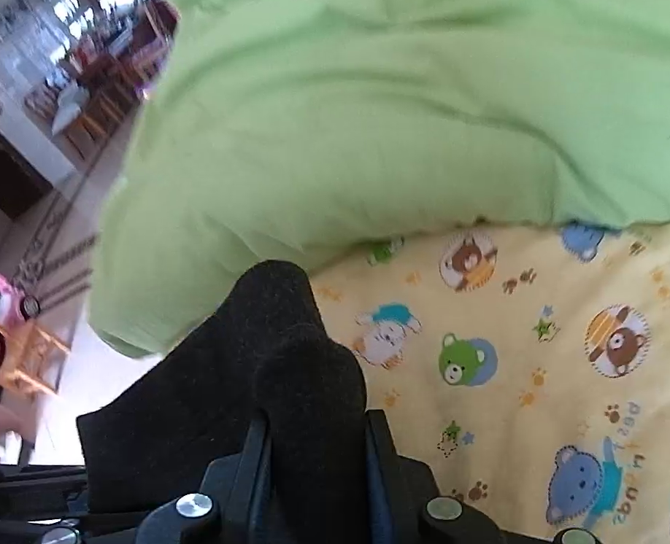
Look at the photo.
Q1. Tell me the distance from the viewpoint to the spot at (414, 362). (in centimeters) Just the number.
A1. 20.1

Q2. Looking from the camera, how much further away is the spot at (182, 129) than the spot at (325, 193)? (in centimeters) Just the number.
A2. 10.9

Q3. Quick sanity check: the spot at (595, 337) more than 38 cm out from the camera?
A3. No

Q4. How much distance lies between the spot at (4, 51) and the spot at (325, 193), point to point? (in centimeters) Just the number.
A4. 505.0

Q5. So how far away from us is the spot at (4, 51) in this picture? (in centimeters) Just the number.
A5. 325.3

Q6. Let me know whether the spot at (148, 1) is farther from the camera than 500 cm.
A6. No

Q7. What's the z-distance of the spot at (115, 44) from the camera? (in centimeters) Just the number.
A7. 367.8

